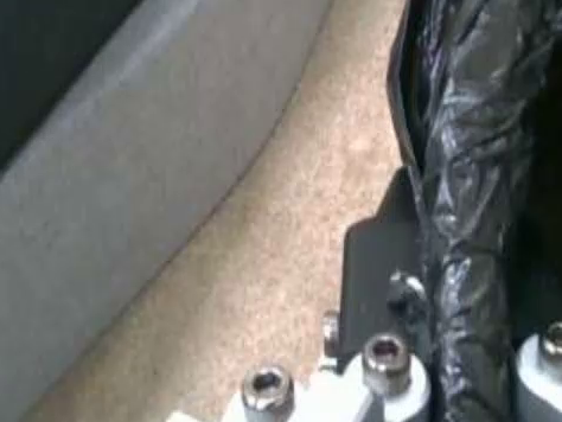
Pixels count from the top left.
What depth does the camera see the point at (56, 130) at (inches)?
~17.9 inches
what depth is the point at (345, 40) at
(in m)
~0.714 meters
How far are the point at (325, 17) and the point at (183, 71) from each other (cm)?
~27.6 centimeters
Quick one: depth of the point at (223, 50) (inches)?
~22.1 inches
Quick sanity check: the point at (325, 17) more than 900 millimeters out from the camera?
No
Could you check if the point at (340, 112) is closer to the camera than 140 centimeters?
Yes
